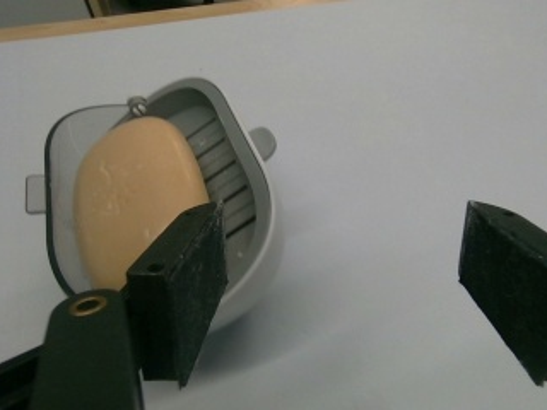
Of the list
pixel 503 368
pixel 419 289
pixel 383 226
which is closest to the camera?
pixel 503 368

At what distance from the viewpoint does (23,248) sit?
20.0cm

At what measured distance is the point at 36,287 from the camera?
0.186m

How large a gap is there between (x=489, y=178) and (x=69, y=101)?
295mm

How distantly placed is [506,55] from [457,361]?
29.9 cm

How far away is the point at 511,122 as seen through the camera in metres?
0.264

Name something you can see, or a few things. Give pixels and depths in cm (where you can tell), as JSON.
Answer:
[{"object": "orange soap bar", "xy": [134, 193]}, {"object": "soap dish", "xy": [262, 248], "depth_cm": 13.8}]

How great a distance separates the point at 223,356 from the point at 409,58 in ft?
0.944

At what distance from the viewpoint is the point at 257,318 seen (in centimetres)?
17.4

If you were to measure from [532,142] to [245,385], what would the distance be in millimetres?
249

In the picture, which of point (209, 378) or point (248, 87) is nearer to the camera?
point (209, 378)

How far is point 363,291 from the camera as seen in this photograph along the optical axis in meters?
0.181

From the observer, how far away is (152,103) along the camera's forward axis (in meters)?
0.184

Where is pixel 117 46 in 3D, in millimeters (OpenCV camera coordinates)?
(-132, -134, 326)

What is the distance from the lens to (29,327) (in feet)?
0.571

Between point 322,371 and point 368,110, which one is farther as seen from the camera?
point 368,110

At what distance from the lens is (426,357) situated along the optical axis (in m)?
0.160

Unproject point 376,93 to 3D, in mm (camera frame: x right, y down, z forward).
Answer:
(82, -88, 286)
